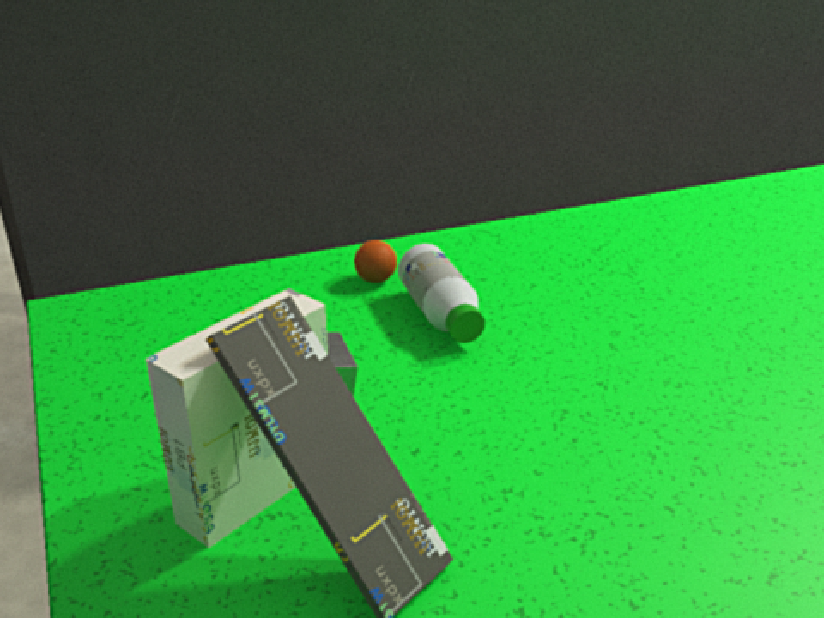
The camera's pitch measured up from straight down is 60 deg.
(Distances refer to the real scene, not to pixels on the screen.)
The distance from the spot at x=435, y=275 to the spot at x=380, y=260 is 76 mm.
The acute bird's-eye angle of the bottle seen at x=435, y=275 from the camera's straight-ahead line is 19 deg.
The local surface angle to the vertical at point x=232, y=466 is 0 deg.
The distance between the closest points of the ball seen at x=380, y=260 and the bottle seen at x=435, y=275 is 12 mm.
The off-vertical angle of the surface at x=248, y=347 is 44 deg.
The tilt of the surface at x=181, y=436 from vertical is 0 deg.
